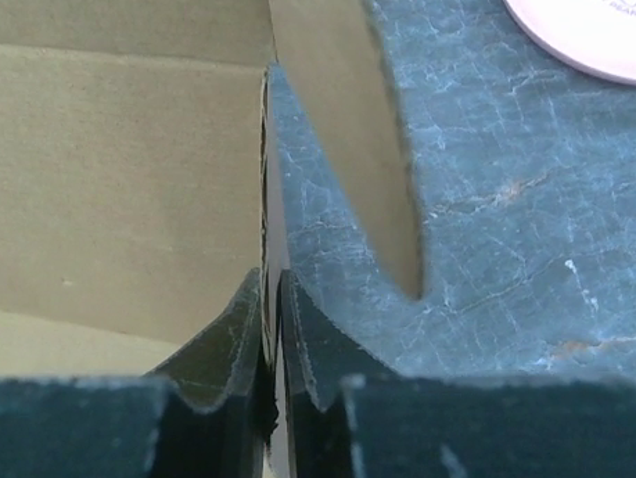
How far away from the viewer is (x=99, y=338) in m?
0.308

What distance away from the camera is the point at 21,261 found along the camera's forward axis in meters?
0.233

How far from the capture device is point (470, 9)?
39.0 centimetres

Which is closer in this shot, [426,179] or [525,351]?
[525,351]

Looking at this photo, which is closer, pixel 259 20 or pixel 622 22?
pixel 259 20

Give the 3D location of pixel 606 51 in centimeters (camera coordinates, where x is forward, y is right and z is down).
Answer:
(36.8, 19.4, -12.6)

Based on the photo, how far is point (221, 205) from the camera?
16.0cm

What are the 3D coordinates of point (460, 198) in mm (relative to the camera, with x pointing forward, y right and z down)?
(350, 90, -26)

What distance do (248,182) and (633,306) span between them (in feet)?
0.911

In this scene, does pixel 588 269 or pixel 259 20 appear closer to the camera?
pixel 259 20

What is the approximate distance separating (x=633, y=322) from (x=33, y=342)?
352mm

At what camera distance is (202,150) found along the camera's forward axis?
0.461 ft

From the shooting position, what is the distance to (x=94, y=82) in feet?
0.413

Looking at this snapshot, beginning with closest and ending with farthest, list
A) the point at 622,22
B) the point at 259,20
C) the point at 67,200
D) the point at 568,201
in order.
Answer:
the point at 259,20 < the point at 67,200 < the point at 568,201 < the point at 622,22

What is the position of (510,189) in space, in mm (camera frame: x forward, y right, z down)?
(351, 122, -32)

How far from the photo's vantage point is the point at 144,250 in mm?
195

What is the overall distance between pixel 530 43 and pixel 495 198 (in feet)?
0.398

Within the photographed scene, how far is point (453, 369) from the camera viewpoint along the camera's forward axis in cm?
32.2

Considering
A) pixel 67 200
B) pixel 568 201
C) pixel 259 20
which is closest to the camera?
pixel 259 20

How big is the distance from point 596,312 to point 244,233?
0.816 feet

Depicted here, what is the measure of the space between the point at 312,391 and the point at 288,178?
29.1 centimetres

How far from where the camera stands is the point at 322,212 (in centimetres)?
34.9

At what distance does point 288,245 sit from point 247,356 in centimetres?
25.6
